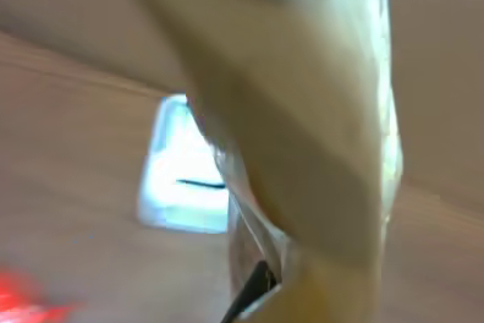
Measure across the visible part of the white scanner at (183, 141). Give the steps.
Real span ~ 14.0 cm
Endpoints: (183, 94), (183, 230)
Span in pixels = 230 - 94 = 136 px
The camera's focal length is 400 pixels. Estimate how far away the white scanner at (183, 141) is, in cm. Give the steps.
Distance = focal length * real span / span in pixels = 400 * 14.0 / 136 = 41.2 cm
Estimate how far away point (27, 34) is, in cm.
49.5
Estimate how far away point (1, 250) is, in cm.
36.9
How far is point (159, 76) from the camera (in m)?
0.494
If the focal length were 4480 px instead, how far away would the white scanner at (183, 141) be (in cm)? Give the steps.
Distance = focal length * real span / span in pixels = 4480 * 14.0 / 136 = 461.2 cm
